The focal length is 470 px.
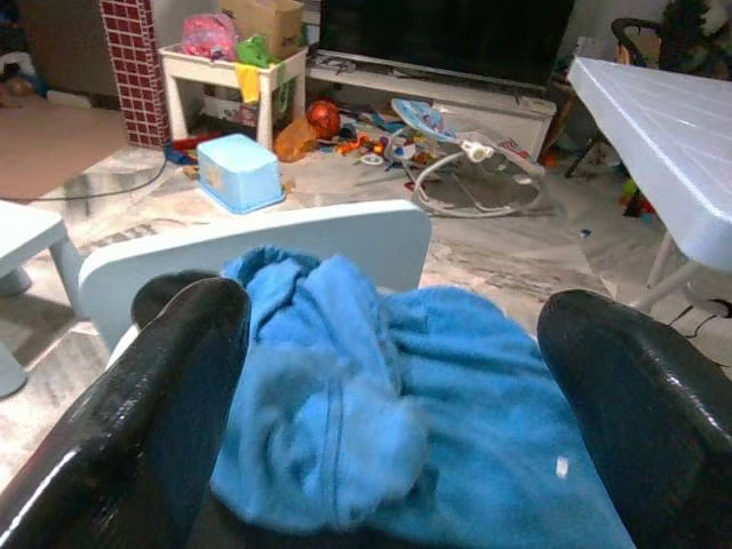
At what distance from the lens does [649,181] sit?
1.765 feet

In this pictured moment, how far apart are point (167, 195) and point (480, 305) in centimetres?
153.0

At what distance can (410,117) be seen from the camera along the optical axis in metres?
1.62

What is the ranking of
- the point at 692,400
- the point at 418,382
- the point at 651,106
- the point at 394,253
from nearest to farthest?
the point at 692,400 < the point at 418,382 < the point at 394,253 < the point at 651,106

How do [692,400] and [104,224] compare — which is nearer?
[692,400]

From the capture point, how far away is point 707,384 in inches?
2.53

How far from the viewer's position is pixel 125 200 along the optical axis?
1573mm

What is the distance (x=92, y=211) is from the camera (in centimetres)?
150.1

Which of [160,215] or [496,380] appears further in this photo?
[160,215]

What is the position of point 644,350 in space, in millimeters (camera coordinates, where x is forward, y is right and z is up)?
(72, 43, -12)

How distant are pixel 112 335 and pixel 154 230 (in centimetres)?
117.4

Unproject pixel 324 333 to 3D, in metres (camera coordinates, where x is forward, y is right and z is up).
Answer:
(0.254, -0.025, -0.032)

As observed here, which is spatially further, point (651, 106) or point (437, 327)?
point (651, 106)

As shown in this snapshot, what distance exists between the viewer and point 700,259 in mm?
411

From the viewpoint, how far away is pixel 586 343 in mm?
87

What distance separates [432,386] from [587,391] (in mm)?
199

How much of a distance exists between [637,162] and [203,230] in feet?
1.71

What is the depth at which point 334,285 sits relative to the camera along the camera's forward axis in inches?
10.87

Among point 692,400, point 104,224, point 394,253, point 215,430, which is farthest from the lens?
point 104,224

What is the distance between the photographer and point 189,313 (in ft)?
0.26

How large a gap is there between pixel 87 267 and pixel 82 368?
2.684 feet

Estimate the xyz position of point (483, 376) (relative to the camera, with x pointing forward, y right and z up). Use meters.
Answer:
(0.293, 0.071, -0.065)

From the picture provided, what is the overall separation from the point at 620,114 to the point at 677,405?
0.72 metres
